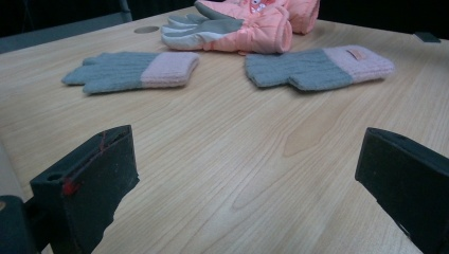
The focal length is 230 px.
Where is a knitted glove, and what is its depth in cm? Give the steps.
Position in the image: (125, 71)
Opposite edges: (66, 75), (193, 67)
Apparent span = √((193 - 66)² + (75 - 67)²) = 127 px
True span ≈ 15.8 cm
Distance from the camera = focal length × true span / apparent span = 230 × 15.8 / 127 = 28.6 cm
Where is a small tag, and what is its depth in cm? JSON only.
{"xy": [357, 54], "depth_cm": 28.2}
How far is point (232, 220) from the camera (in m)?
0.135
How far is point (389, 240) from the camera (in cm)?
12.3
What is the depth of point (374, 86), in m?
0.249
